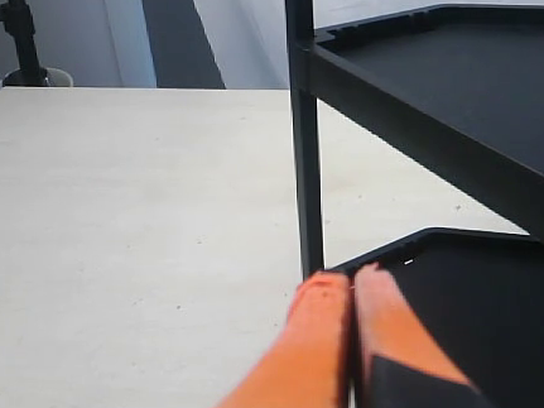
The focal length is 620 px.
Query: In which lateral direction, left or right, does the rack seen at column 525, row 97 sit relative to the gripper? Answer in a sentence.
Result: Relative to my fingers, the rack seen at column 525, row 97 is on my right.
